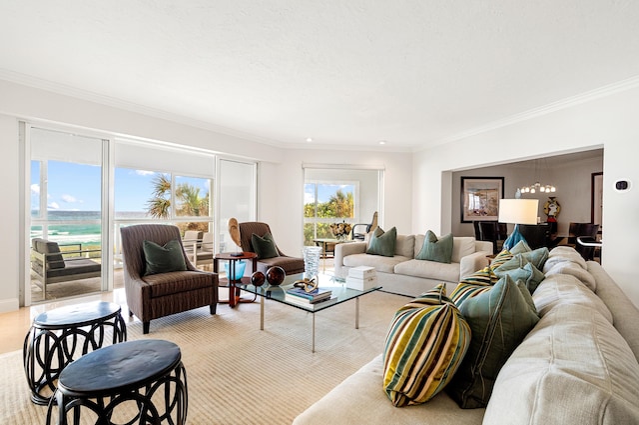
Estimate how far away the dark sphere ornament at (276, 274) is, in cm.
297.9
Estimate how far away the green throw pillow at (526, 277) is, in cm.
172.7
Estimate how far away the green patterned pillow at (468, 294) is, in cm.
151.8
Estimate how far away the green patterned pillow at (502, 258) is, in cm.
238.9
